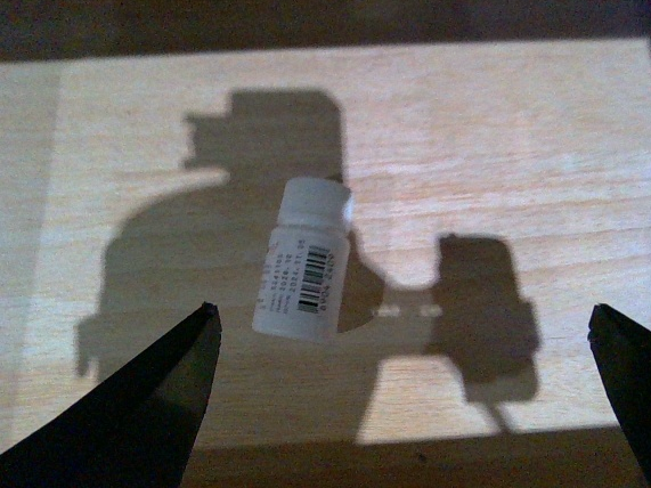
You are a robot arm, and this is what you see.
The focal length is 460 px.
Q1. distance from camera to the medicine bottle in cm?
A1. 15.3 cm

Q2. How broad is the medicine bottle in cm?
A2. 2.8 cm

Q3. From the medicine bottle located at (302, 259), how far is the drawer located at (547, 147) in cm?
A3. 11.9 cm

Q4. Please tell me how long the medicine bottle is. Measure in cm.
A4. 5.6 cm

